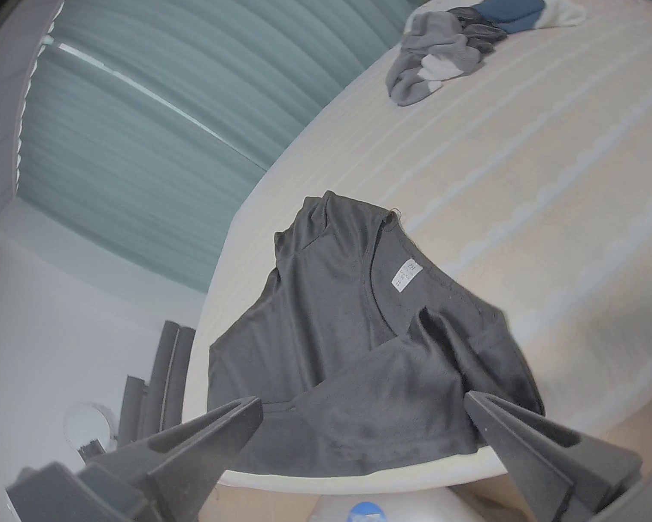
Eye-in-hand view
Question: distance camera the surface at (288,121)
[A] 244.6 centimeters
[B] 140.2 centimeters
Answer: B

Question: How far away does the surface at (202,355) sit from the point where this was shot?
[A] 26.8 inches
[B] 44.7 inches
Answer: A

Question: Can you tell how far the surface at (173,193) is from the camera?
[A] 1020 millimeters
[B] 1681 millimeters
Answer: B

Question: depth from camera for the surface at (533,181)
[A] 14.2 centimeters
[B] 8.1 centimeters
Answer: A

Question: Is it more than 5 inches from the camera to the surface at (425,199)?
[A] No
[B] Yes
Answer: B

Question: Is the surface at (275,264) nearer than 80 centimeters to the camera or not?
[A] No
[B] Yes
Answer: B

